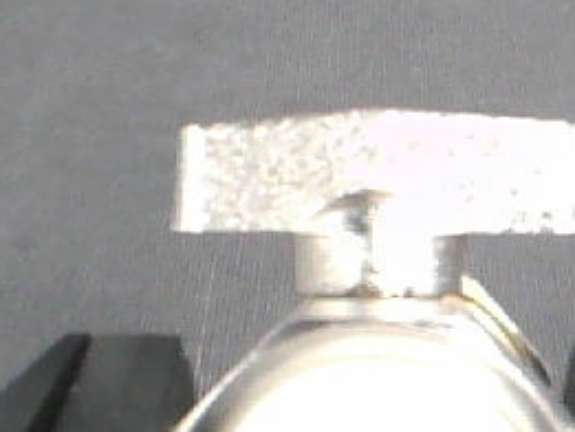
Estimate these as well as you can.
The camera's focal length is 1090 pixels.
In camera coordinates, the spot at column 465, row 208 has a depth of 11.4 cm.
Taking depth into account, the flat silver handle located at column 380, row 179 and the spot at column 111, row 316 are 34.3 cm apart.
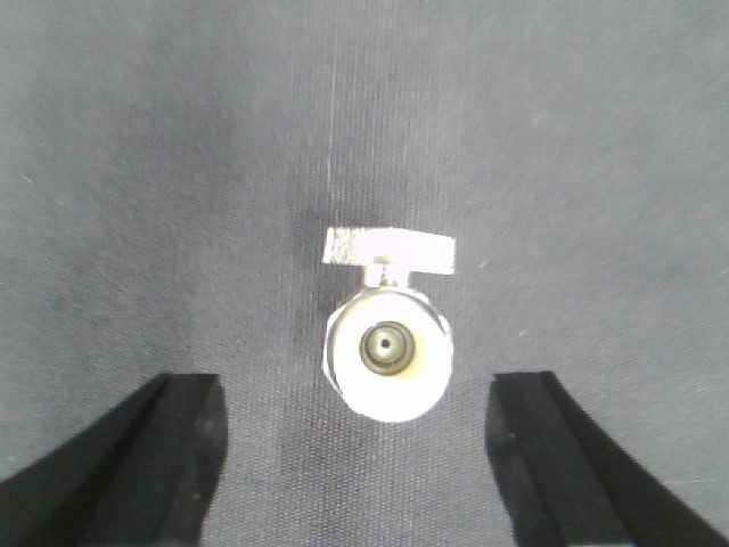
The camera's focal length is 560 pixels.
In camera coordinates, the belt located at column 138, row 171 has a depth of 26.8 cm.
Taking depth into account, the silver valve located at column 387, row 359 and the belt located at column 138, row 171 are 15.7 cm apart.
